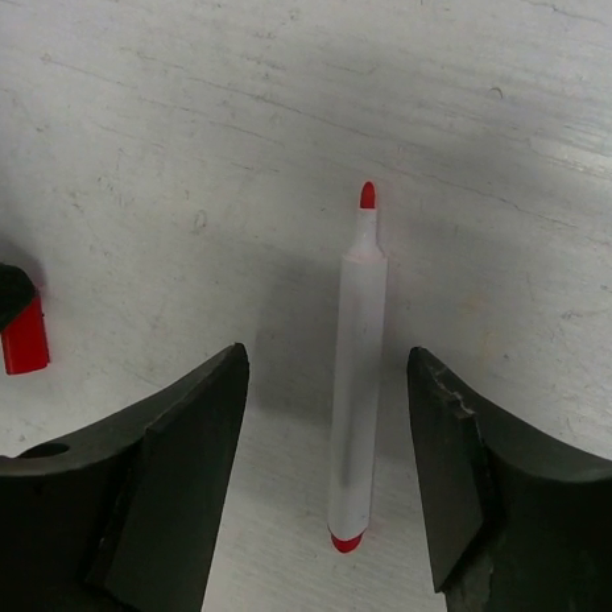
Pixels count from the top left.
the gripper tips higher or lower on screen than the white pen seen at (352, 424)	Higher.
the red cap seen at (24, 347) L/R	Left.
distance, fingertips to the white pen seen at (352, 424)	2 centimeters.
